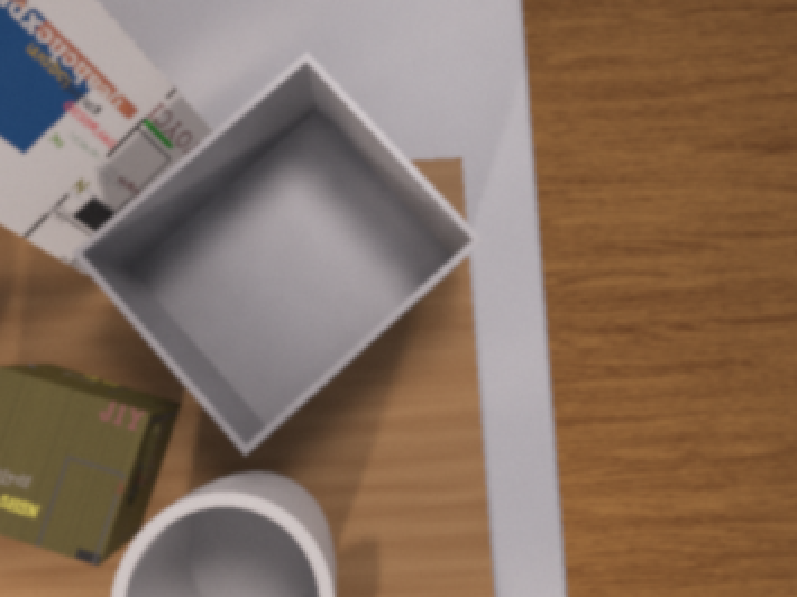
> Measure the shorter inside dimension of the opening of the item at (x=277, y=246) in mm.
about 100 mm
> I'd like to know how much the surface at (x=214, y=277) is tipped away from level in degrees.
about 0 deg
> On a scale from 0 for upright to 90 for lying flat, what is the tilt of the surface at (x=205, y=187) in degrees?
about 0 deg
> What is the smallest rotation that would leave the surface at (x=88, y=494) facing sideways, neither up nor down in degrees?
about 90 deg
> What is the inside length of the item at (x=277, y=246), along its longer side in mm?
about 119 mm
